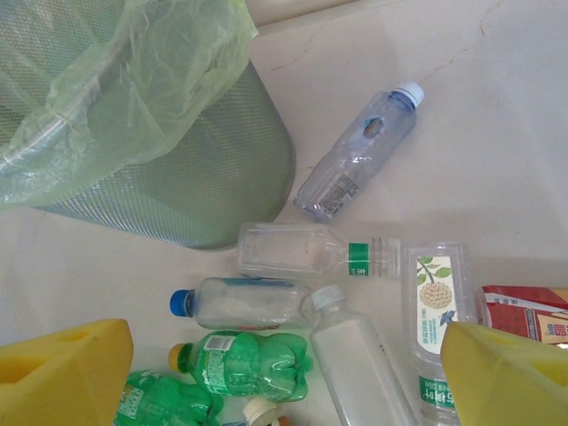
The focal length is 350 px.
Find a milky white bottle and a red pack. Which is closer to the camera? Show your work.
Milky white bottle: at (355, 364), depth ≈ 30.5 cm
Red pack: at (524, 311), depth ≈ 26.5 cm
Comparison: 26.5 < 30.5
Closer to the camera: red pack
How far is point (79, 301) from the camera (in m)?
0.502
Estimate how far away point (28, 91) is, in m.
0.351
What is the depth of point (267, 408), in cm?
34.1
